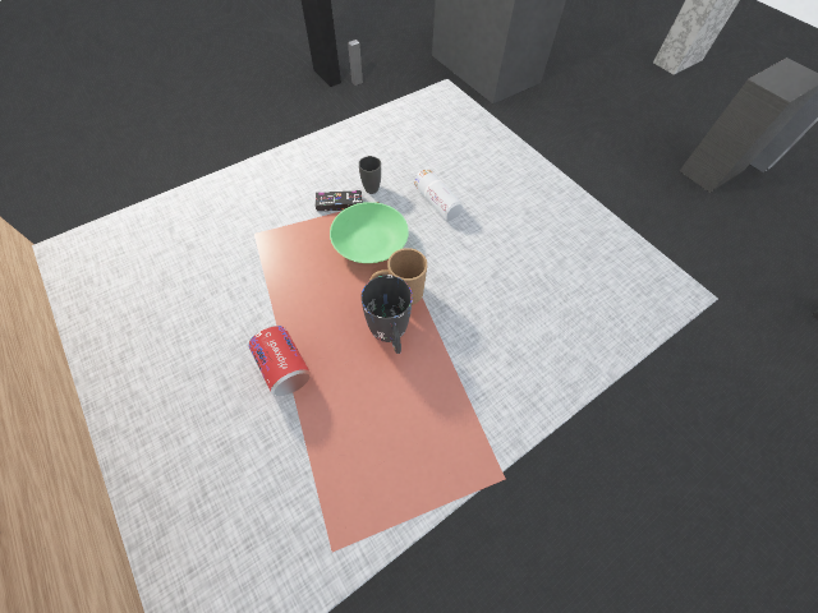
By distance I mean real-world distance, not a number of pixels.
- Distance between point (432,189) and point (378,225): 15.0 centimeters
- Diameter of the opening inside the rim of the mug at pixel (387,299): 8.7 centimeters
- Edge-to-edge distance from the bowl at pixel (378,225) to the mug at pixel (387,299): 8.8 centimeters
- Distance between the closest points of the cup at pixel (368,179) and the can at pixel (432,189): 7.9 centimeters
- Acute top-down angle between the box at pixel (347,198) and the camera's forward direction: 83 degrees
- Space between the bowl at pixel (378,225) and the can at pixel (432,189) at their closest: 8.7 centimeters
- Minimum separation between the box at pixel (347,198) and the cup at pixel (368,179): 1.2 centimeters
